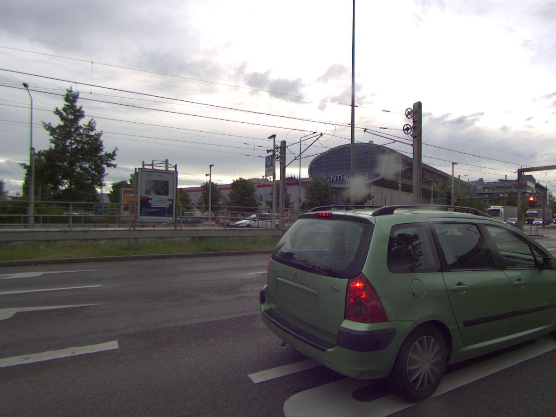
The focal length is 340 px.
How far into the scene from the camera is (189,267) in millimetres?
8302

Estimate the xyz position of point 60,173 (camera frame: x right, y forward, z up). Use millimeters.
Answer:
(-19158, 31275, 2958)

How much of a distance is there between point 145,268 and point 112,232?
4842 mm

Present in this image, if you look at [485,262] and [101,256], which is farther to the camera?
[101,256]

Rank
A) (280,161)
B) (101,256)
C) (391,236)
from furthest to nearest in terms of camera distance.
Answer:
(280,161) > (101,256) > (391,236)

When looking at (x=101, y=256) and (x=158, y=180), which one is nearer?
(x=101, y=256)

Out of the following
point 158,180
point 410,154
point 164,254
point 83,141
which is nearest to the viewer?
point 164,254

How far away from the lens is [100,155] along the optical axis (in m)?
33.2

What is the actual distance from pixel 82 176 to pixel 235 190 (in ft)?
151

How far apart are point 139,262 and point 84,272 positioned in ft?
4.96

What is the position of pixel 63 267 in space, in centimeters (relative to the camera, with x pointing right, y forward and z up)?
(-504, 831, -134)

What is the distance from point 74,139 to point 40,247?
84.0 ft

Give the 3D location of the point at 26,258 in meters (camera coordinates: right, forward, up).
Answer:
(-6.33, 8.96, -1.21)

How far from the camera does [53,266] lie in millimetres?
8362

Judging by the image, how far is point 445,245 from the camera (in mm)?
3378

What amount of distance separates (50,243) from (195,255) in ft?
15.3

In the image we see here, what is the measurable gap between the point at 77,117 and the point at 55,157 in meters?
4.08

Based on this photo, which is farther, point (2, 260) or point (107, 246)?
point (107, 246)

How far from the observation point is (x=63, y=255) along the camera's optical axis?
30.6 ft

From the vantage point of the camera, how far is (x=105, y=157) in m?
33.6

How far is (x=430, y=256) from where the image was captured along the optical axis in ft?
10.8

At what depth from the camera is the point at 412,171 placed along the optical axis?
18.5m

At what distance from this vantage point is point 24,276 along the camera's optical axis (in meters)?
7.13
